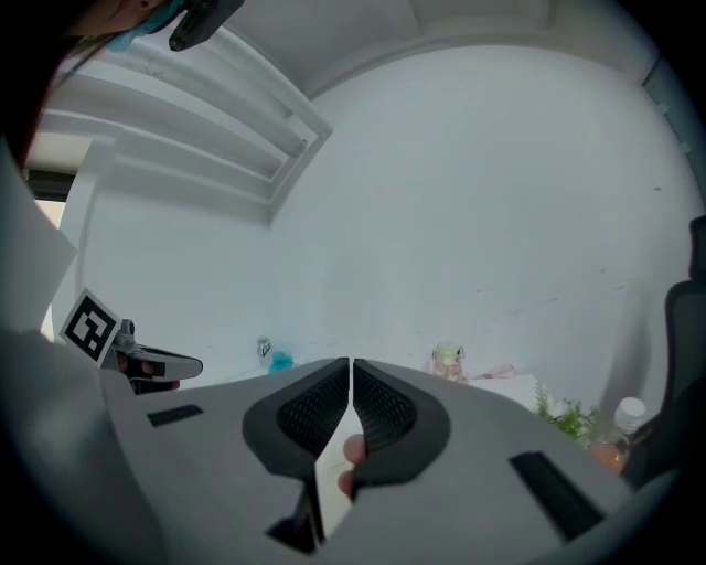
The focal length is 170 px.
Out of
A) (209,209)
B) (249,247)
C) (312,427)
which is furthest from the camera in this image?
(249,247)

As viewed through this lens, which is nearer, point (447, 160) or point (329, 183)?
point (447, 160)

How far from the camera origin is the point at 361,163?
0.674 m

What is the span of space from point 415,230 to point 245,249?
2.805ft

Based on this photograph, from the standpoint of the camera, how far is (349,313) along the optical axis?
2.294ft

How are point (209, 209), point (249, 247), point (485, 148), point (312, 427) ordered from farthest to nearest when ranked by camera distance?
point (249, 247) → point (209, 209) → point (485, 148) → point (312, 427)

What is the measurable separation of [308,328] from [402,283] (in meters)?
0.514

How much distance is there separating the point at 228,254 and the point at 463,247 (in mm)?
1037

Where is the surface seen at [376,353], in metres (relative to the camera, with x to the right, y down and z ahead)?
(0.094, 0.304, 0.640)

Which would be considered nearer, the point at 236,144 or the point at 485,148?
the point at 485,148

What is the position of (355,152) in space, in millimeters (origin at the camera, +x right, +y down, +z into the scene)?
(10, -605, 687)

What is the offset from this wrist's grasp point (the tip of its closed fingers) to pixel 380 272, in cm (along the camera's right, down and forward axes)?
(10.9, -8.0, 53.0)

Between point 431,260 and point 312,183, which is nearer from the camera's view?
point 431,260

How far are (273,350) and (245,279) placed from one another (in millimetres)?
412

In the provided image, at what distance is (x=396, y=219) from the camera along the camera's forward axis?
1.986 feet

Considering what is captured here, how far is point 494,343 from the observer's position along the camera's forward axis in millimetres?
441

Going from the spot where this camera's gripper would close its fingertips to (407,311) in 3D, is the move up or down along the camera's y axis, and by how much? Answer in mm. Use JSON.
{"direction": "down", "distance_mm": 67}

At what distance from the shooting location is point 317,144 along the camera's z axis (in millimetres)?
802

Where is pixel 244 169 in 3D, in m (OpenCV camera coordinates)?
(-0.689, -0.692, 0.827)

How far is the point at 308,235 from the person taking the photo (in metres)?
0.810

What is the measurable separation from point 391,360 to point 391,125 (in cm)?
103.9

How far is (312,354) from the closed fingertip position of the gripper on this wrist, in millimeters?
792

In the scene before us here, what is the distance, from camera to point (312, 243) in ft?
2.608

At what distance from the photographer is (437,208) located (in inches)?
21.04

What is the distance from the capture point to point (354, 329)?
0.687m

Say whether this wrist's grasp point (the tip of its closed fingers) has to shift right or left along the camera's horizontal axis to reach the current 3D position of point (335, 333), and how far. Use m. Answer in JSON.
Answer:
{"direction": "left", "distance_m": 0.073}

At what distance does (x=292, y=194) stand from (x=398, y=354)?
38.60 inches
